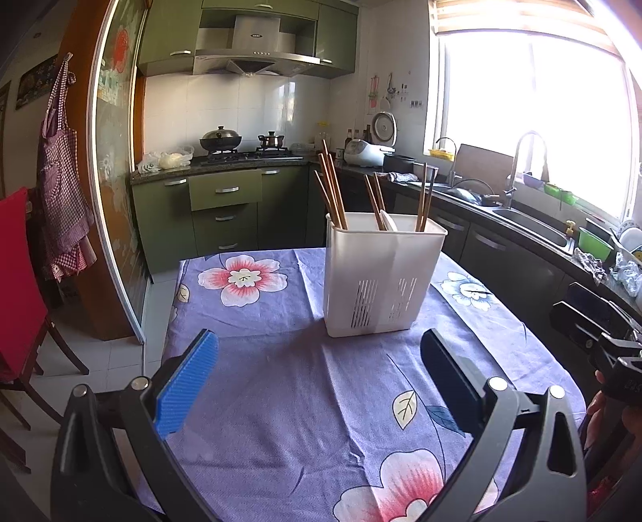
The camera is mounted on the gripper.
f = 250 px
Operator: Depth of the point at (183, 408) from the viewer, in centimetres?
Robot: 7.2
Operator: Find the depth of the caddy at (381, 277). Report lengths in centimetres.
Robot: 28.2
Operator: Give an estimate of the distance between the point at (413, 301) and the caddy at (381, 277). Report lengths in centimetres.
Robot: 7.1
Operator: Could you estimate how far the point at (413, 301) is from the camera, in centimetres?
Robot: 31.3
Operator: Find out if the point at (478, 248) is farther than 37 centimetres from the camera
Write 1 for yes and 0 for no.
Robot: 1
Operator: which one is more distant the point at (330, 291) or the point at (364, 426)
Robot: point at (330, 291)
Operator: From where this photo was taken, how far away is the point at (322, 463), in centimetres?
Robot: 17.4
